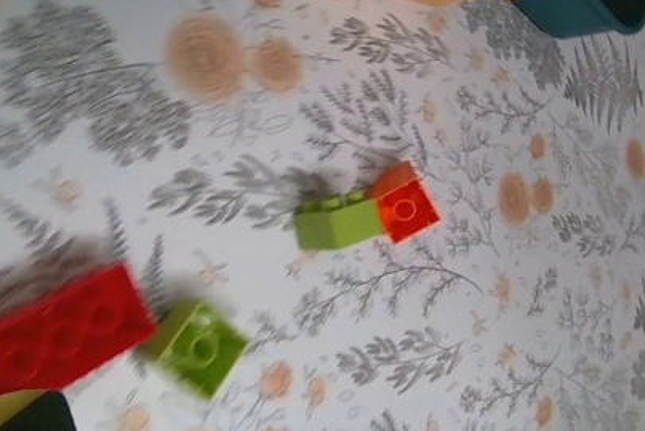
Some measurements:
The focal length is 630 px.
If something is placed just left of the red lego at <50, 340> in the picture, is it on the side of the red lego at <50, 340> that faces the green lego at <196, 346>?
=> no
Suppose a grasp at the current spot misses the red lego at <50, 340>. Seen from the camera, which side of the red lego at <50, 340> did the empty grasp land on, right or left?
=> right
